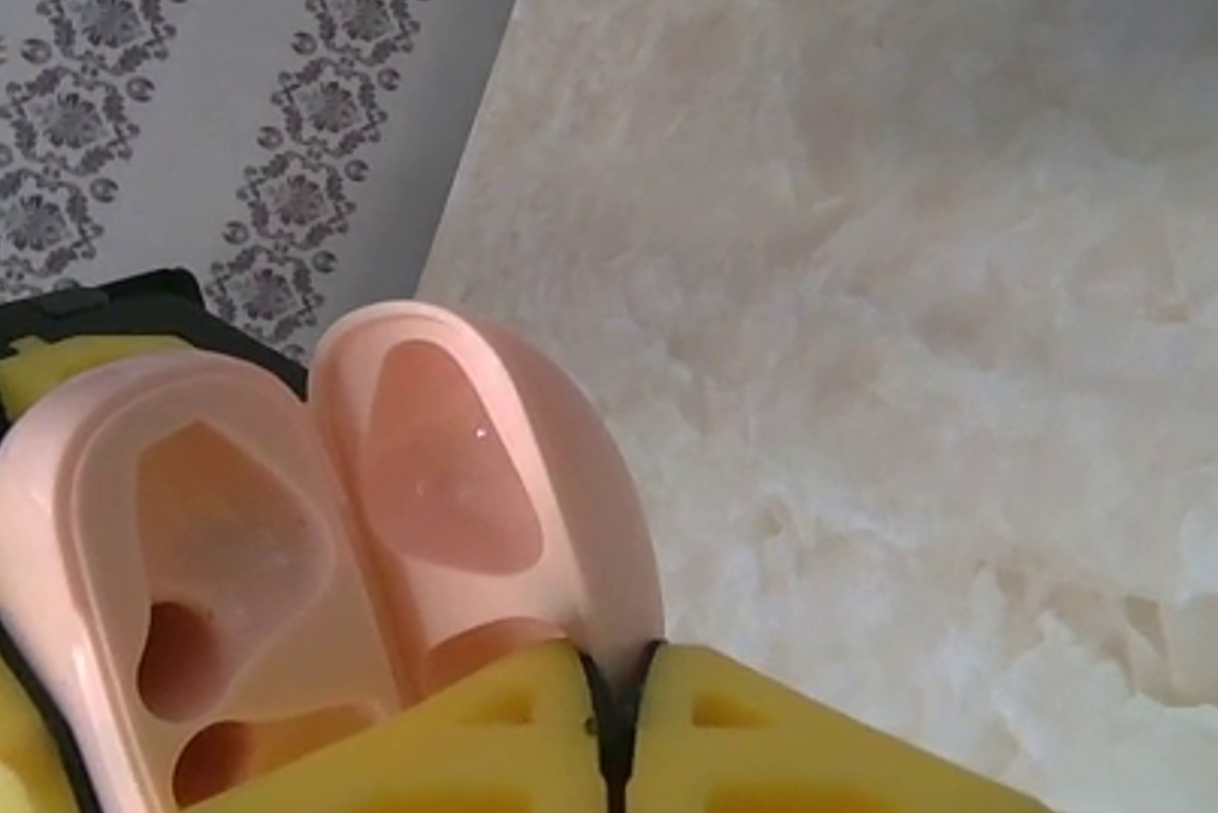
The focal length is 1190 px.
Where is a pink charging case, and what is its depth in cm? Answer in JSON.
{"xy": [237, 569], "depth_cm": 9.5}
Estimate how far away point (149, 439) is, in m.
0.09
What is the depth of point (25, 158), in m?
0.65
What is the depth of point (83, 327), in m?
0.15
